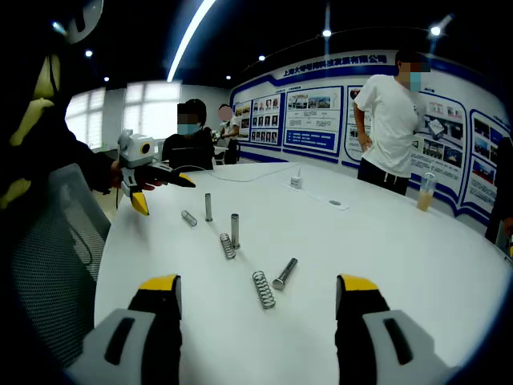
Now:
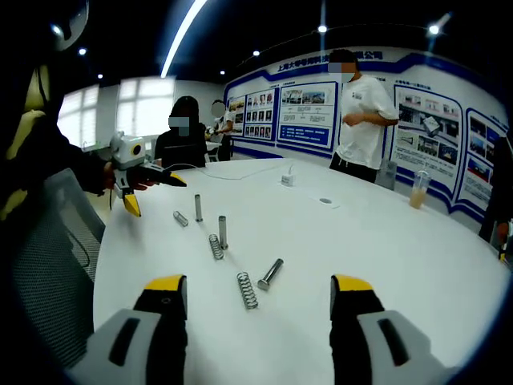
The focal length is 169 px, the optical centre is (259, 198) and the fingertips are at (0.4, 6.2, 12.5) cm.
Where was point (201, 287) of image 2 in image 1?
[212, 287]
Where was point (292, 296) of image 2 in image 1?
[308, 295]
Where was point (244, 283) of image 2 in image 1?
[261, 282]
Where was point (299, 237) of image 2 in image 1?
[310, 237]
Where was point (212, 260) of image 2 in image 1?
[223, 259]
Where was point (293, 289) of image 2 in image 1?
[308, 288]
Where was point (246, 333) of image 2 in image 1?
[261, 334]
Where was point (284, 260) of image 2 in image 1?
[298, 259]
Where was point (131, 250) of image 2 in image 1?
[137, 249]
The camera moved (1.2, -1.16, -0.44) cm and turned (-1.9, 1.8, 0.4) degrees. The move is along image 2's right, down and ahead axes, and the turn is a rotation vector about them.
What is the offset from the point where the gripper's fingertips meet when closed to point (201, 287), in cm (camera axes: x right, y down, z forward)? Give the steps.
Match in image 1: (212, 287)
Lens distortion: too large to triangulate
Depth ≈ 18.8 cm
Right of the camera ≈ -7.5 cm
Down from the camera ≈ 11.5 cm
From the fingertips = (right, down, depth) - fingertips = (-7.5, 11.5, 18.8) - (0.4, 6.2, 12.5) = (-7.9, 5.3, 6.3) cm
Between the fingers? no
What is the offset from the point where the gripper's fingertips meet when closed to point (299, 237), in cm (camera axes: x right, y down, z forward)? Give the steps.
Match in image 1: (310, 237)
Lens distortion: small
Without the rotation = (310, 237) rotated by (1.9, -1.8, -0.4) degrees = (304, 230)
Parallax in y = 230 - 237 = -7 px, too small to triangulate
Depth ≈ 31.8 cm
Right of the camera ≈ 7.8 cm
Down from the camera ≈ 7.5 cm
From the fingertips = (right, down, depth) - fingertips = (7.8, 7.5, 31.8) - (0.4, 6.2, 12.5) = (7.4, 1.3, 19.3) cm
Between the fingers? no
